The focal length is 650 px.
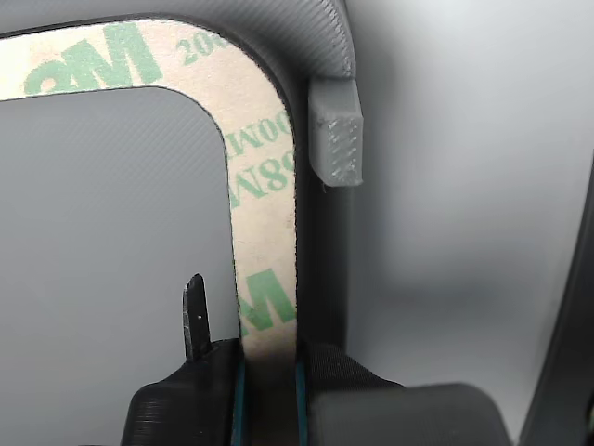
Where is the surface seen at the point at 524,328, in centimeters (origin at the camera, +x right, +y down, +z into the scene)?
(7.7, 3.2, 21.3)

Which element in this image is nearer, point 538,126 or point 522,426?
point 538,126

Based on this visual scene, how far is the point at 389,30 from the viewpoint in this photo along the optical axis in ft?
0.528

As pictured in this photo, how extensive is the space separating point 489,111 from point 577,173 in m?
0.037

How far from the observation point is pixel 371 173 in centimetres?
18.3

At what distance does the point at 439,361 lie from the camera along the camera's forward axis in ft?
0.723

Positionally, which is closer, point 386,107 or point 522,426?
point 386,107

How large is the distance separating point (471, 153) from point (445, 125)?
0.012 meters

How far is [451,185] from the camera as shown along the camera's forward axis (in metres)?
0.184

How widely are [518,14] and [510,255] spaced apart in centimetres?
7.9

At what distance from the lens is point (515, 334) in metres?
0.214

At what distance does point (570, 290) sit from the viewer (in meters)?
0.204

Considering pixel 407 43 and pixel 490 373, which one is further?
pixel 490 373

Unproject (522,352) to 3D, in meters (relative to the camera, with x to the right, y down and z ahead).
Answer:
(0.079, 0.042, 0.219)

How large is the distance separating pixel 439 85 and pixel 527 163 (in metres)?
0.037

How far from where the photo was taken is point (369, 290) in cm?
20.4

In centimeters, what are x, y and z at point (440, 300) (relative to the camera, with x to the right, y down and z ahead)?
(4.3, 2.1, 20.6)

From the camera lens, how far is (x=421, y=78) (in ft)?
0.550

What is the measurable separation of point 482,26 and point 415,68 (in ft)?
0.075

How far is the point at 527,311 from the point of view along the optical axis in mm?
209
